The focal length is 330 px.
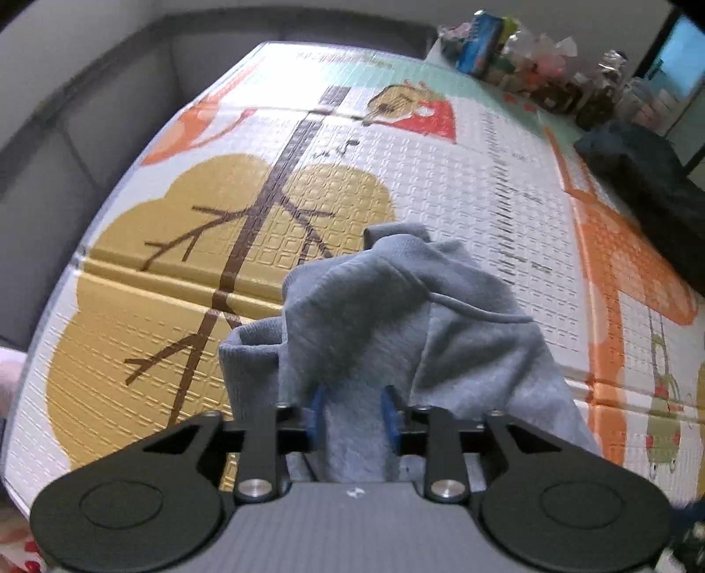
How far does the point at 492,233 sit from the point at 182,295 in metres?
0.30

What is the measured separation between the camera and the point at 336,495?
58 mm

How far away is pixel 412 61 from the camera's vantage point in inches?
20.58

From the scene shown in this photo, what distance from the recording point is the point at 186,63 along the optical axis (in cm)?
113.1

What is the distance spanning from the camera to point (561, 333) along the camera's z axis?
0.28 meters

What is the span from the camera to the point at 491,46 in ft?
1.55

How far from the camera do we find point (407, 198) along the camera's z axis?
324 millimetres

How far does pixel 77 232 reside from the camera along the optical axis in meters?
0.94

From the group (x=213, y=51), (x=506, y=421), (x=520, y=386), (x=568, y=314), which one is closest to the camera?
(x=506, y=421)

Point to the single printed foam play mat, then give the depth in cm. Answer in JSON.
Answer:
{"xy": [463, 176], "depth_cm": 35.6}

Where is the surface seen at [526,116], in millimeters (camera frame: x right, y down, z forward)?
(318, -346, 498)

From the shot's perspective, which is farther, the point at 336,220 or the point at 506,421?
the point at 336,220

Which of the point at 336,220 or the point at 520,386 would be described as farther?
the point at 336,220

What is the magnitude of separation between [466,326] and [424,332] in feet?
0.10

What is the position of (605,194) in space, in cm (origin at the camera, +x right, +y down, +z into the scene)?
(43.4, -18.6, 44.3)

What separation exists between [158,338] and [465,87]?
615 mm

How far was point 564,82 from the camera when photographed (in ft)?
1.74

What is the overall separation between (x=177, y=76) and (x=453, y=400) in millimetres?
1817
